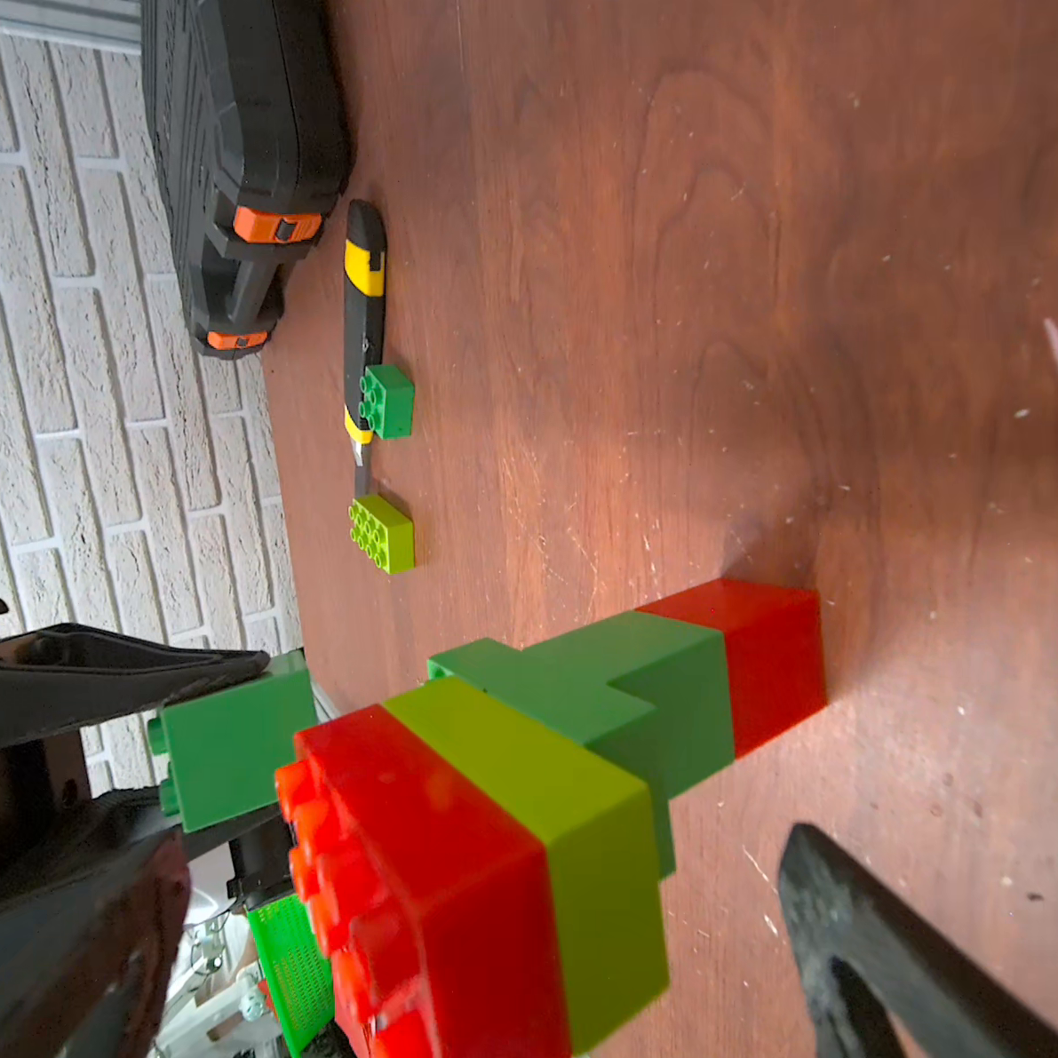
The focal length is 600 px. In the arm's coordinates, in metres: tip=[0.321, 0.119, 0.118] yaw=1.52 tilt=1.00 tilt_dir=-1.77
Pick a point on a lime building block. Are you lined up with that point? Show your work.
Lime building block: pixel (550, 767)
Going straight down, the gripper lands at: (656, 769)
Gap right in the picture ~ -0.003 m
Gap up in the picture ~ 0.008 m
Picture right, in the arm's axes = (cos(yaw), sin(yaw)) = (cos(1.52), sin(1.52)) = (0.051, 0.999)
Picture up, in the arm's axes = (-sin(yaw), cos(yaw)) = (-0.999, 0.051)
Move = gap right * picture right + gap up * picture up = -0.003 * (0.051, 0.999) + 0.008 * (-0.999, 0.051) = (-0.008, -0.003) m
New position = tip + move = (0.321, 0.119) + (-0.008, -0.003) = (0.313, 0.116) m
Distance to move = sqrt((-0.008)**2 + (-0.003)**2) = 0.009 m
Lined up (within 0.02 m)? 0.009 < 0.02, so yes
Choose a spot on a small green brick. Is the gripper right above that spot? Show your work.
Small green brick: pixel (390, 401)
Going straight down, the gripper lands at: (656, 769)
Gap right in the picture ~ -0.261 m
Gap up in the picture ~ 0.026 m
Picture right, in the arm's axes = (cos(yaw), sin(yaw)) = (cos(1.52), sin(1.52)) = (0.051, 0.999)
Picture up, in the arm's axes = (-sin(yaw), cos(yaw)) = (-0.999, 0.051)
Move = gap right * picture right + gap up * picture up = -0.261 * (0.051, 0.999) + 0.026 * (-0.999, 0.051) = (-0.039, -0.259) m
New position = tip + move = (0.321, 0.119) + (-0.039, -0.259) = (0.282, -0.140) m
Distance to move = sqrt((-0.039)**2 + (-0.259)**2) = 0.262 m
Lined up (within 0.02 m)? 0.262 >= 0.02, so no
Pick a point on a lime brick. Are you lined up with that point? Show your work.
Lime brick: pixel (381, 534)
Going straight down, the gripper lands at: (656, 769)
Gap right in the picture ~ -0.282 m
Gap up in the picture ~ -0.057 m (as if seen from straight overhead; perspective puts the point's pixel above the landing spot)
Picture right, in the arm's axes = (cos(yaw), sin(yaw)) = (cos(1.52), sin(1.52)) = (0.051, 0.999)
Picture up, in the arm's axes = (-sin(yaw), cos(yaw)) = (-0.999, 0.051)
Move = gap right * picture right + gap up * picture up = -0.282 * (0.051, 0.999) + (-0.057) * (-0.999, 0.051) = (0.043, -0.285) m
New position = tip + move = (0.321, 0.119) + (0.043, -0.285) = (0.364, -0.166) m
Distance to move = sqrt(0.043**2 + (-0.285)**2) = 0.288 m
Lined up (within 0.02 m)? 0.288 >= 0.02, so no
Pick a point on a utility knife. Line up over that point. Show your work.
Utility knife: pixel (366, 305)
Going straight down, the gripper lands at: (656, 769)
Gap right in the picture ~ -0.294 m
Gap up in the picture ~ 0.074 m
Picture right, in the arm's axes = (cos(yaw), sin(yaw)) = (cos(1.52), sin(1.52)) = (0.051, 0.999)
Picture up, in the arm's axes = (-sin(yaw), cos(yaw)) = (-0.999, 0.051)
Move = gap right * picture right + gap up * picture up = -0.294 * (0.051, 0.999) + 0.074 * (-0.999, 0.051) = (-0.089, -0.290) m
New position = tip + move = (0.321, 0.119) + (-0.089, -0.290) = (0.232, -0.171) m
Distance to move = sqrt((-0.089)**2 + (-0.290)**2) = 0.303 m
Lined up to begin with (within 0.02 m)? 0.303 >= 0.02, so no
